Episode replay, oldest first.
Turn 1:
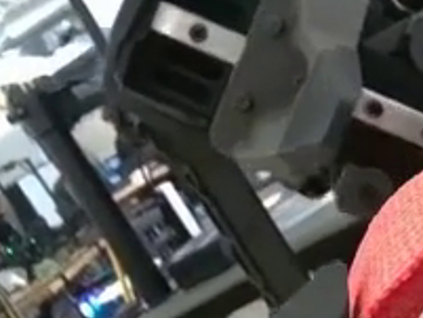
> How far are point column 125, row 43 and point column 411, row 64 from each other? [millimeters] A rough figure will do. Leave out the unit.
91
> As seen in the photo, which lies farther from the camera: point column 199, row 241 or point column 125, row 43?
point column 199, row 241
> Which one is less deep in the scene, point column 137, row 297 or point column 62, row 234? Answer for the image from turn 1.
point column 137, row 297
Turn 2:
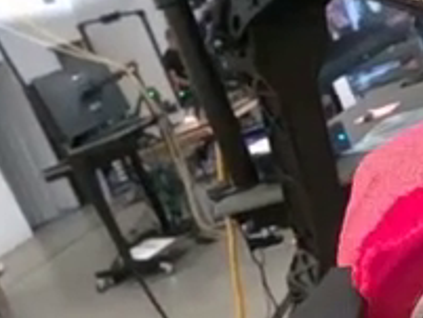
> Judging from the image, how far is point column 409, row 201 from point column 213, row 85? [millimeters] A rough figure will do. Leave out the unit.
1061
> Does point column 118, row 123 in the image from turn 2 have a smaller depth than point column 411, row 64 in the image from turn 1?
No.
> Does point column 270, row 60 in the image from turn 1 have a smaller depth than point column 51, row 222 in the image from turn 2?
Yes.
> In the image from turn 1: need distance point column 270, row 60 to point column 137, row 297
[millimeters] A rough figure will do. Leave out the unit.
1012
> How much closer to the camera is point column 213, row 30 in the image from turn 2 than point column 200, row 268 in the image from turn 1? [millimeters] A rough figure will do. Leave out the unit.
582
